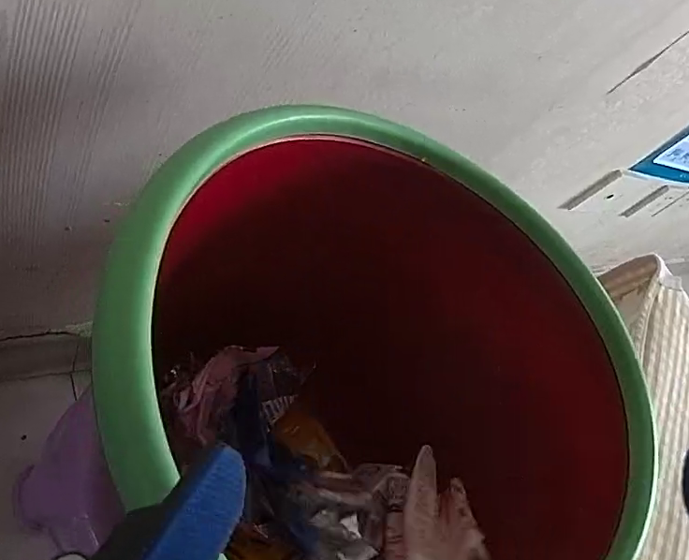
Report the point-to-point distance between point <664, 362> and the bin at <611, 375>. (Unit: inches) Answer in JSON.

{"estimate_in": 4.5}

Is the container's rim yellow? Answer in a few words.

No, it's green

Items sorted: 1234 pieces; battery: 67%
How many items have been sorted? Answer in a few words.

1234 pieces

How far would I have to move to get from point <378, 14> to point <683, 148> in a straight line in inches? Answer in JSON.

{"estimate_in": 19.7}

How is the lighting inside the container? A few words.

Dim and shadowy

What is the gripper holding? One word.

Nothing

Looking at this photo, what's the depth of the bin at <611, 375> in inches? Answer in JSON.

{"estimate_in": 10.4}

